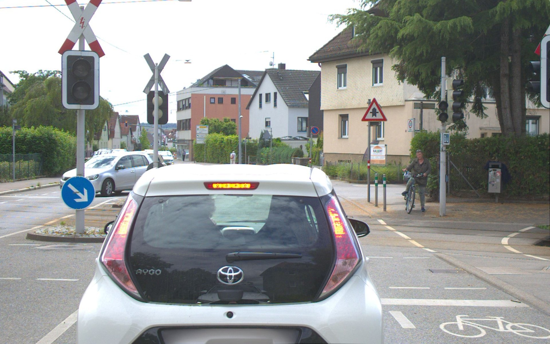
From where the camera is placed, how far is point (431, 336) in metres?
8.56

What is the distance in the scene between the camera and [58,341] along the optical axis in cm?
798

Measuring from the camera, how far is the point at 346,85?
56.6 meters

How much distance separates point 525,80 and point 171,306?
24608 mm

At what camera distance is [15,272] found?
12.6 m

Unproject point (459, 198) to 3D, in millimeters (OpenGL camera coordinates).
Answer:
(5402, -865, -28418)

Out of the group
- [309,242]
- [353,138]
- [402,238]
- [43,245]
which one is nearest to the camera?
[309,242]

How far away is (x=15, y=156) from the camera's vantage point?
53854 millimetres

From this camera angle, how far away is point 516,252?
58.6ft

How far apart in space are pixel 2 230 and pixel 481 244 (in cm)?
948

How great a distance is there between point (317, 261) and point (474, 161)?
96.9 feet

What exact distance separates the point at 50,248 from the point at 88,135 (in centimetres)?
5087

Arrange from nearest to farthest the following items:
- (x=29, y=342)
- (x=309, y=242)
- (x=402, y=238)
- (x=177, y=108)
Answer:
(x=309, y=242) < (x=29, y=342) < (x=402, y=238) < (x=177, y=108)

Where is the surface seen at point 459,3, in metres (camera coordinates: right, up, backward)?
(4.80, 4.24, -25.35)

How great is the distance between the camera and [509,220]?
2402cm

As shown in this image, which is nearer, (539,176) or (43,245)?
(43,245)

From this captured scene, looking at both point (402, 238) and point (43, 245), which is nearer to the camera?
point (43, 245)

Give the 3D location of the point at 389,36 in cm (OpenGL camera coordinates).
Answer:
(310, 350, -2622)

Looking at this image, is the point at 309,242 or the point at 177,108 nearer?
the point at 309,242

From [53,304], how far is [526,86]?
68.1ft

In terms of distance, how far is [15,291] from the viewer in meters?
10.9

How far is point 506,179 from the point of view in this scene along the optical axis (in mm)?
27522

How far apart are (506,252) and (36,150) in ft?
134
